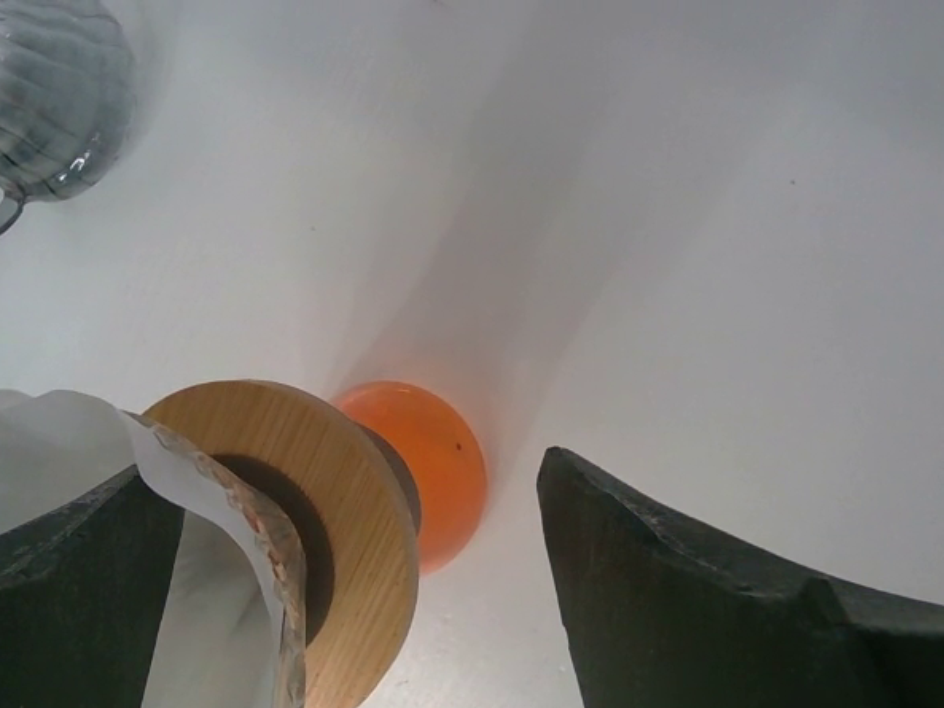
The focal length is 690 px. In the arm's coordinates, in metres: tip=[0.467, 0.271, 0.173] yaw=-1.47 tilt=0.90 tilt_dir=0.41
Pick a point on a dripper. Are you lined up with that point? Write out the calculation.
Dripper: at (328, 527)
Going straight down, the gripper lands at: (498, 402)
Error right in the image ≈ -0.018 m
Error up in the image ≈ -0.022 m
Image right, in the arm's axes = (cos(yaw), sin(yaw)) = (cos(-1.47), sin(-1.47)) = (0.101, -0.995)
Image up, in the arm's axes = (-sin(yaw), cos(yaw)) = (0.995, 0.101)
Move = error right × image right + error up × image up = -0.018 × (0.101, -0.995) + (-0.022) × (0.995, 0.101) = (-0.024, 0.016) m
New position = tip + move = (0.467, 0.271) + (-0.024, 0.016) = (0.443, 0.287) m
Length of the move = √((-0.024)² + 0.016²) = 0.029 m
Lined up (within 0.02 m)? 0.029 ≥ 0.02, so no
